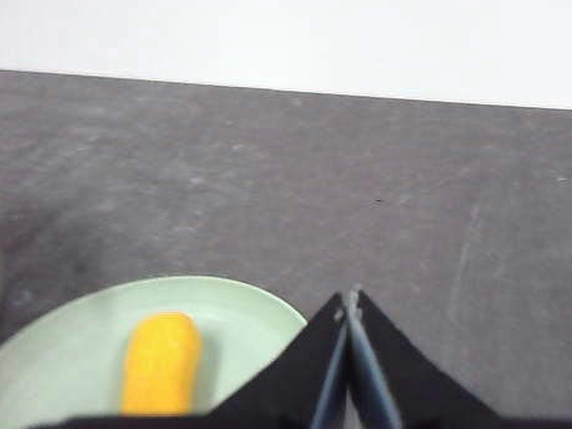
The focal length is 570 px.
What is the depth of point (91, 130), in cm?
67.2
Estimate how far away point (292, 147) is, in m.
0.649
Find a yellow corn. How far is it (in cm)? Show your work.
Location: (165, 349)
Opposite edges: (125, 361), (196, 367)
Size in the image = √((196 - 125)² + (367 - 361)²) = 71 px
Real size ≈ 3.9 cm
Depth = focal length × real size / size in the image = 570 × 3.9 / 71 = 31.3 cm
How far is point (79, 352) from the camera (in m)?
0.363
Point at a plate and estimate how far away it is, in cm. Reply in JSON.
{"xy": [58, 371], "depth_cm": 35.0}
